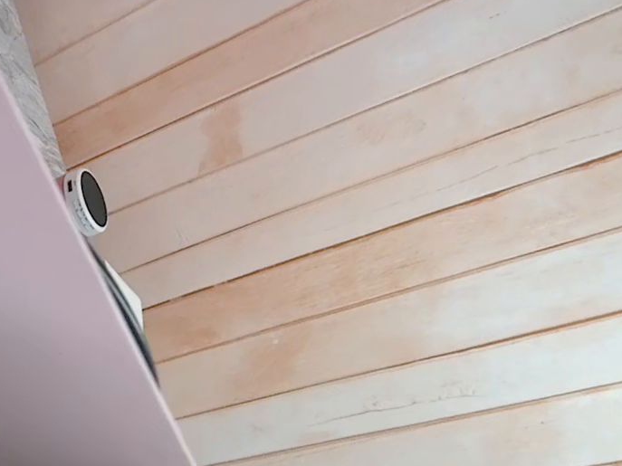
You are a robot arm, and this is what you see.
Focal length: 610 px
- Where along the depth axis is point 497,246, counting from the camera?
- 726 mm
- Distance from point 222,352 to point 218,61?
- 314 mm
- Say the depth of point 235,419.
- 741 mm
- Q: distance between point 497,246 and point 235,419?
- 327 mm
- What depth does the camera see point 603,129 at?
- 717 mm
